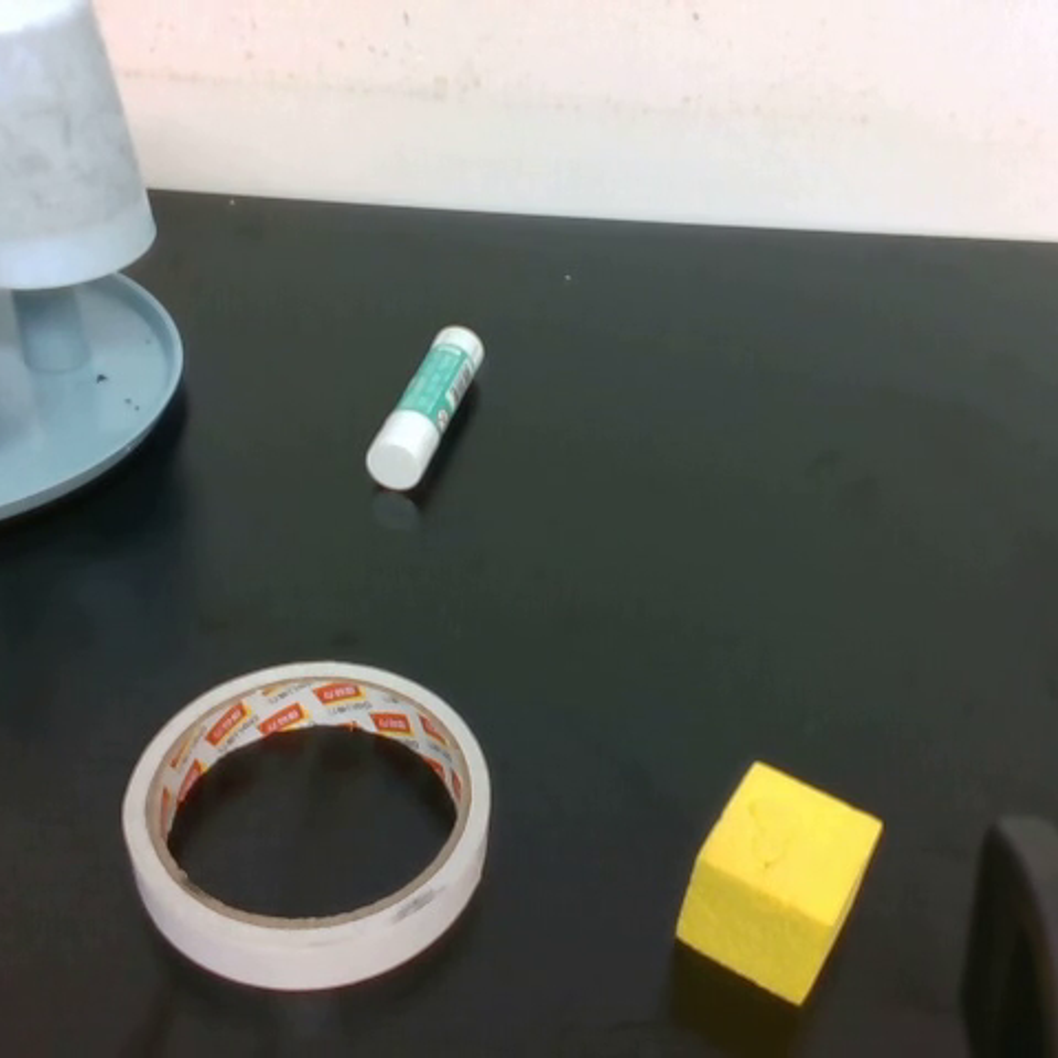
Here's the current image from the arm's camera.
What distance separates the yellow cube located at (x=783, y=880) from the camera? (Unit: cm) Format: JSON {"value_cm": 31.3}
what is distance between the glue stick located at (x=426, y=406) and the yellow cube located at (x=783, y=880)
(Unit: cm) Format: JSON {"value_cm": 23.1}
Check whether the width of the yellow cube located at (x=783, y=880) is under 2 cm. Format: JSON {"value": false}
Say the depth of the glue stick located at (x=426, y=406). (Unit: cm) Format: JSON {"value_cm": 47.9}
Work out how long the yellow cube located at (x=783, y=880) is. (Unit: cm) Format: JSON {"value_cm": 5.0}
